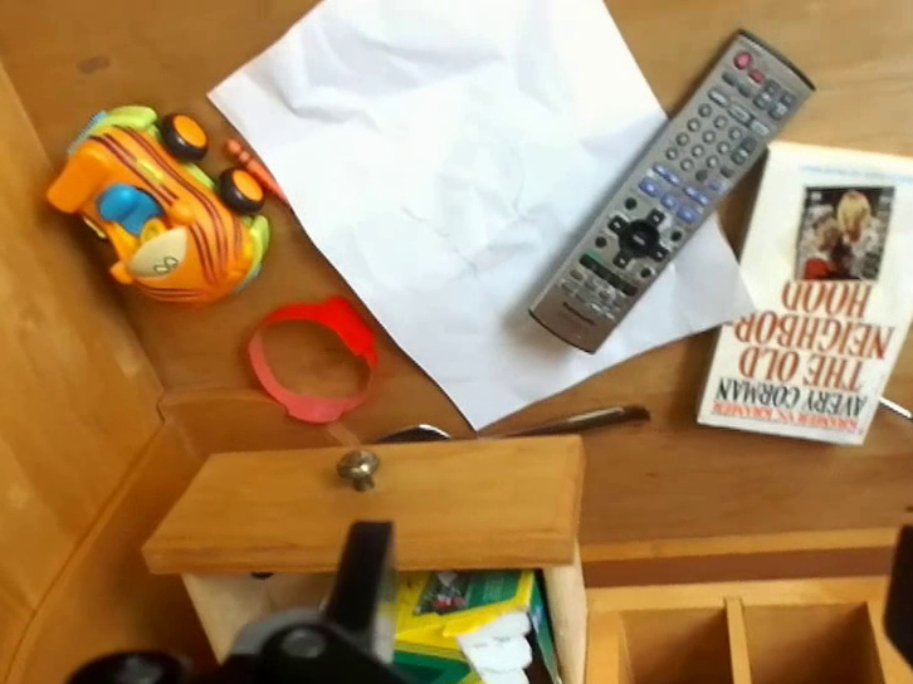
Is a book visible? Return a boolean.
Answer:
True
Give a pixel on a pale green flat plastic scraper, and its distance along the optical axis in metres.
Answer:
I don't see a pale green flat plastic scraper.
Locate a toy car with one point.
Answer:
(169,226)
Find the remote and give the pixel.
Answer:
(672,189)
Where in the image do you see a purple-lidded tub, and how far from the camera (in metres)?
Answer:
I can't see the purple-lidded tub here.
